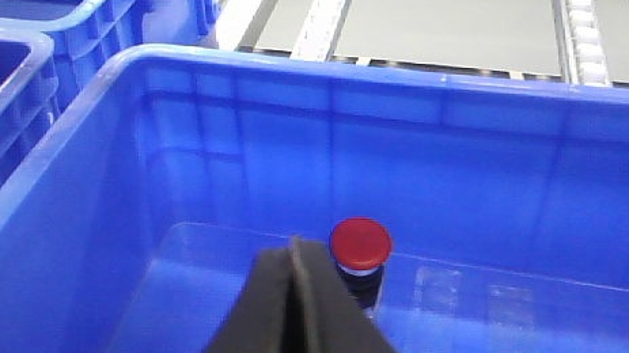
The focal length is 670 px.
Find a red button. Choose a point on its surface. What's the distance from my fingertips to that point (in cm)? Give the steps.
Where the fingertips would meet: pixel (295, 296), depth ≈ 11.7 cm
Red button: pixel (359, 238), depth ≈ 42.3 cm
Forward = object depth - fingertip depth = 42.3 - 11.7 = 30.6 cm
Right of the fingertips ≈ 4.8 cm
Down from the fingertips ≈ 4.7 cm
Straight-line distance = √(forward² + right² + down²) = √(30.6² + 4.8² + 4.7²) = 31.3 cm
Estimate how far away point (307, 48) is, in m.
0.749
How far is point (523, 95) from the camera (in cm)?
39.0
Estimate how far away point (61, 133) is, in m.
0.378
